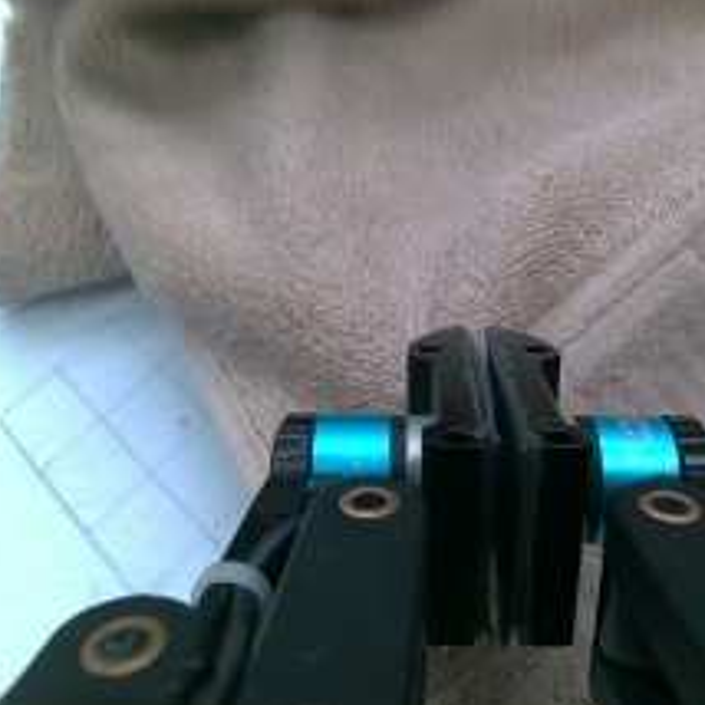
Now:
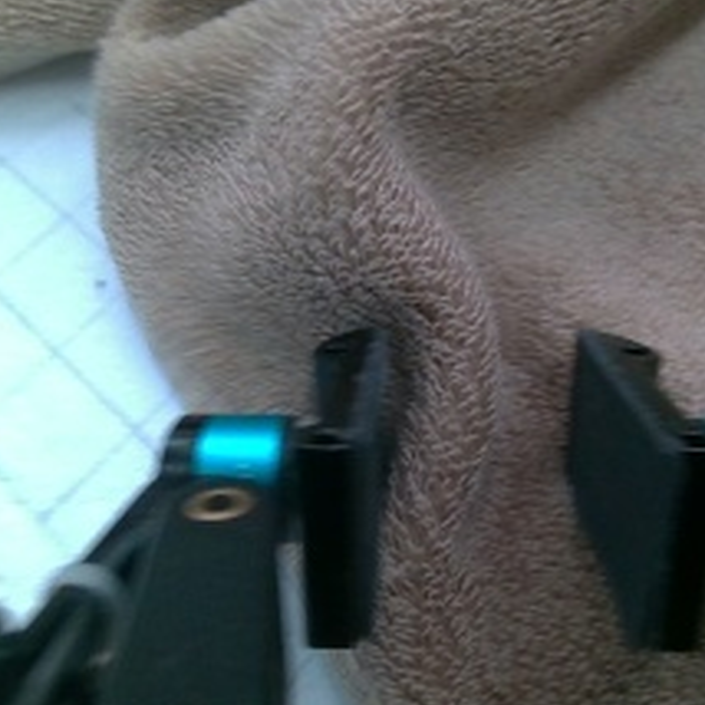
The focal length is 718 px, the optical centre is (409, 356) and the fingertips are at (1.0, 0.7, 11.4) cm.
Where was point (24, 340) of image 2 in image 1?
[128, 464]
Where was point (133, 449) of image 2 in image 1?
[207, 548]
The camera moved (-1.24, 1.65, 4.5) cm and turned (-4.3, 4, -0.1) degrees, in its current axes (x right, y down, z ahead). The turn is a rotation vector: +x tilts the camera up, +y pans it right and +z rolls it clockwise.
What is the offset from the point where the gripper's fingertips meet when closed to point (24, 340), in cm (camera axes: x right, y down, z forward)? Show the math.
Same point in image 1: (128, 464)
Lens distortion: small
Corrected for the turn = (128, 464) rotated by (4.3, -4, 0.1) degrees = (71, 411)
Shift in y = 411 - 340 = 71 px
Pixels from centre = 411 - 356 = 55 px
Depth = (focal length * move down - pixels from centre * move ahead) / shift = (718 * 1.65 - 55 * 4.5) / 71 = (1184.7 - 247.5) / 71 = 937.2 / 71 = 13.2 cm
Right of the camera = (x - centre x) * depth / focal length = (24 - 409) * 13.2 / 718 = -7.1 cm
Down from the camera = (y - centre y) * depth / focal length = (340 - 356) * 13.2 / 718 = -0.3 cm
From the fingertips = (right, down, depth) - fingertips = (-7.1, -0.3, 13.2) - (1.0, 0.7, 11.4) = (-8.1, -1.0, 1.8) cm
Would the fingertips close on that exact spot? no
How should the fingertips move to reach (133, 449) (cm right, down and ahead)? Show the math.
Same point in image 1: (207, 548)
Lens distortion: small
Corrected for the turn = (207, 548) rotated by (4.3, -4, 0.1) degrees = (155, 494)
Shift in y = 494 - 449 = 45 px
Pixels from centre = 494 - 356 = 138 px
Depth = (focal length * move down - pixels from centre * move ahead) / shift = (718 * 1.65 - 138 * 4.5) / 45 = (1184.7 - 621) / 45 = 563.7 / 45 = 12.5 cm
Right of the camera = (x - centre x) * depth / focal length = (133 - 409) * 12.5 / 718 = -4.8 cm
Down from the camera = (y - centre y) * depth / focal length = (449 - 356) * 12.5 / 718 = 1.6 cm
From the fingertips = (right, down, depth) - fingertips = (-4.8, 1.6, 12.5) - (1.0, 0.7, 11.4) = (-5.8, 0.9, 1.1) cm
Would the fingertips close on that exact spot? no
